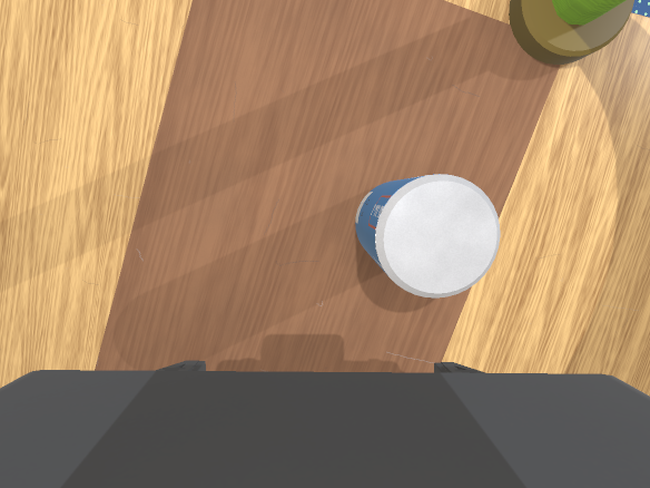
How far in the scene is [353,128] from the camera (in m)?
0.292

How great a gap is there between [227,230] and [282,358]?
13.2 cm

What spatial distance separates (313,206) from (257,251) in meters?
0.065

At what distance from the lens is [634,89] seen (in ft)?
0.964

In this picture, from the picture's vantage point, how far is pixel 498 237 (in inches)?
7.81

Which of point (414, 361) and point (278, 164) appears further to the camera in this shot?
point (414, 361)

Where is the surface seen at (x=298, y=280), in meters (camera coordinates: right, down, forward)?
(-0.024, 0.033, 0.310)

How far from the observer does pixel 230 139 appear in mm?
290

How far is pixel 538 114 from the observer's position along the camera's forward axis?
0.294 meters

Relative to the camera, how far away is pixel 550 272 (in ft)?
1.038

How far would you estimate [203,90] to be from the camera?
0.283 metres

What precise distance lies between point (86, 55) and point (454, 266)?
338 mm

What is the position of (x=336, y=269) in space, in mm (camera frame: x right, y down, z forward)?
(11, 23, 310)

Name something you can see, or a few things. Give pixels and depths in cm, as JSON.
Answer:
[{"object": "can", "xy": [430, 233], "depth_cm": 19.6}]

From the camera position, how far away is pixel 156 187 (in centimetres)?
29.4

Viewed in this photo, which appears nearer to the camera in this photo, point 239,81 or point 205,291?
point 239,81

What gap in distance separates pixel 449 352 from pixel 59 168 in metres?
0.394
